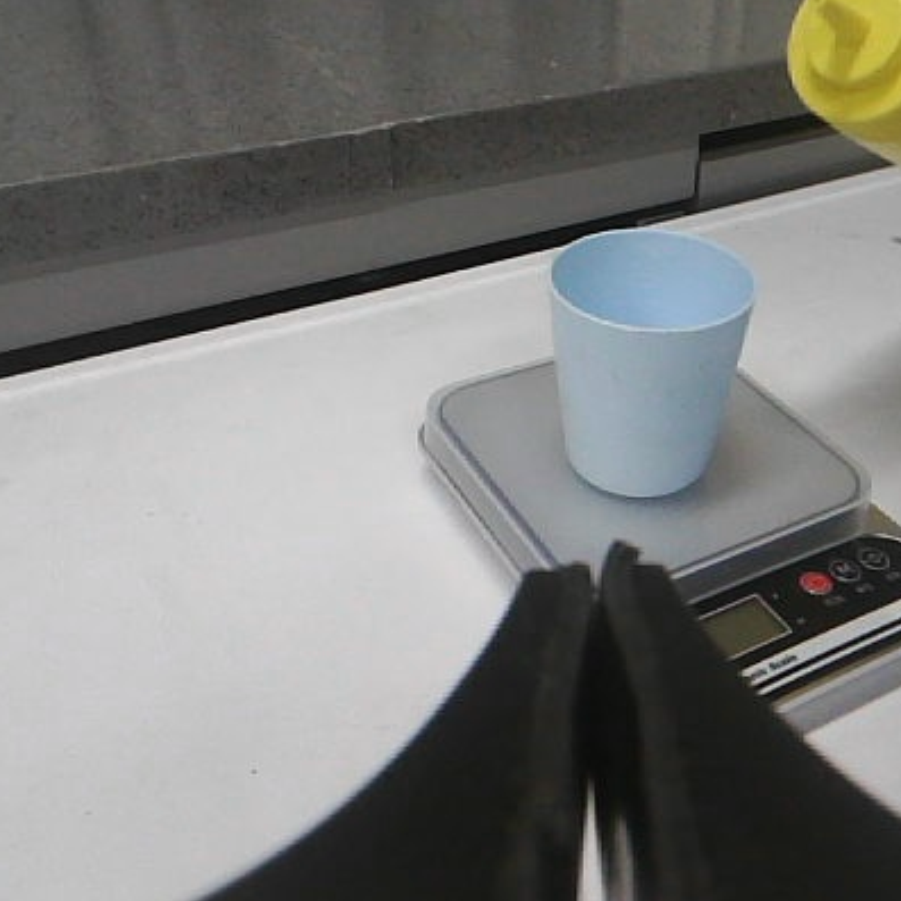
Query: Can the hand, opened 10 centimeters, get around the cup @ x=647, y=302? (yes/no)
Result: Yes.
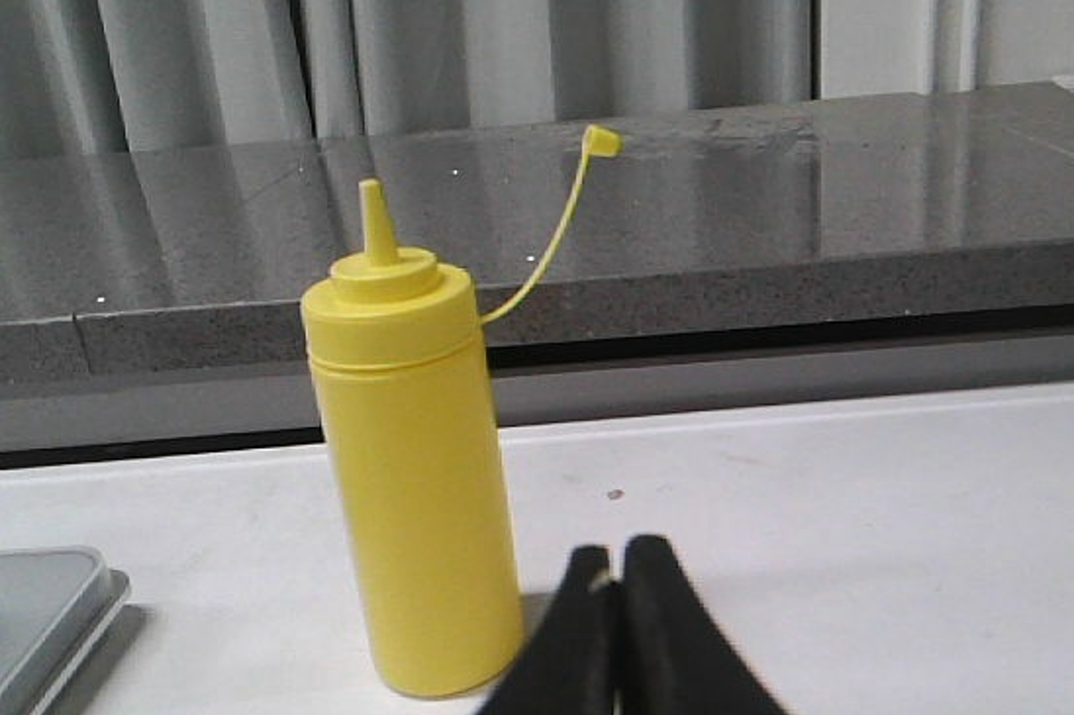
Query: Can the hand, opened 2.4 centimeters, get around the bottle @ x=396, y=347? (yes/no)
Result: No.
